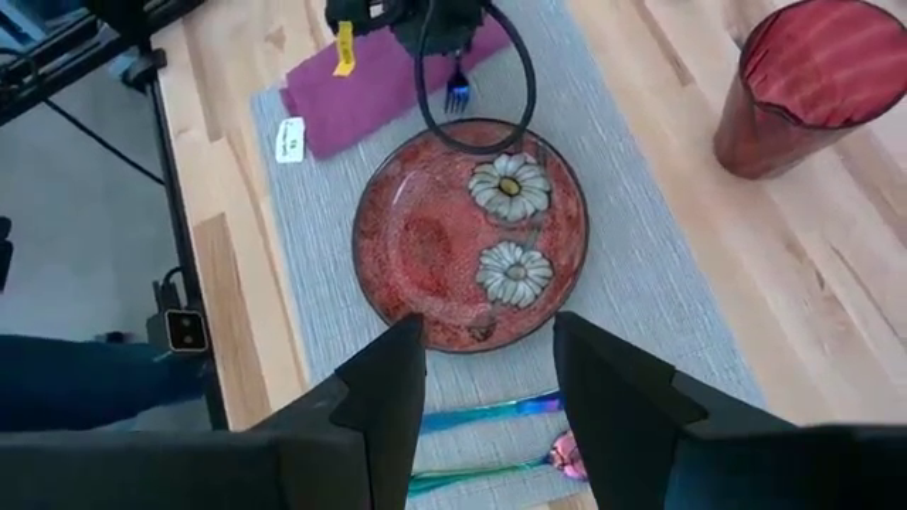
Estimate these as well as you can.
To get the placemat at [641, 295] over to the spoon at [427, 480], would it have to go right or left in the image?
left
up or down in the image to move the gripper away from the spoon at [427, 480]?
up
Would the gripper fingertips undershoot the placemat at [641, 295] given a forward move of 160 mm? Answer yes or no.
yes
